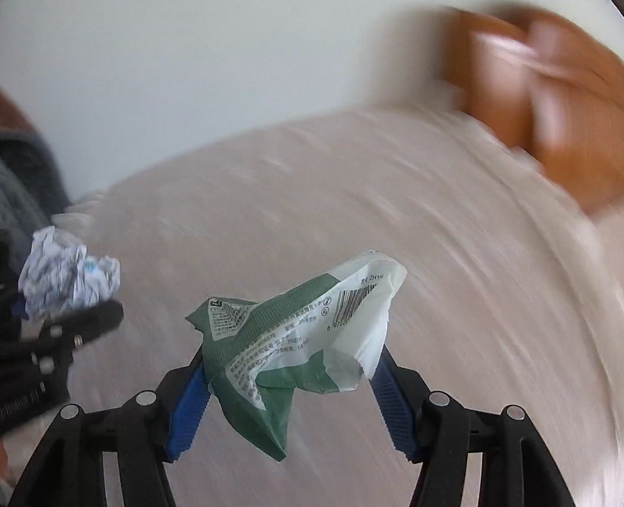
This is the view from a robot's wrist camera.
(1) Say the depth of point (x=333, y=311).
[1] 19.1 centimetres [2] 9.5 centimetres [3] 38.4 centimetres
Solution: 2
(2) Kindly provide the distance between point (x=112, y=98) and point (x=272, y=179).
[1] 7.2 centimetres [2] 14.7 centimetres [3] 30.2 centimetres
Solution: 3
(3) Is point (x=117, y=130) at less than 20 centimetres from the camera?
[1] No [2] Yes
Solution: 1
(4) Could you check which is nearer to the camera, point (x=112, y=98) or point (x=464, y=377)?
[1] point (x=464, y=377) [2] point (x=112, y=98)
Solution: 1
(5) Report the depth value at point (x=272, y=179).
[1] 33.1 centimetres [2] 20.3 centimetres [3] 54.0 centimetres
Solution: 1
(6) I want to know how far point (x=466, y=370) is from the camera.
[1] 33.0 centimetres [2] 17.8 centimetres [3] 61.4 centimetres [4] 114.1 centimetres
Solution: 2
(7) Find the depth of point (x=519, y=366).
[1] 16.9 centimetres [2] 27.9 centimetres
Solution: 1
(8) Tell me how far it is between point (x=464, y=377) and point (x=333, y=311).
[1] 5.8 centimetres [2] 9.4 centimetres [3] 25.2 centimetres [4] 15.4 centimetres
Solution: 4
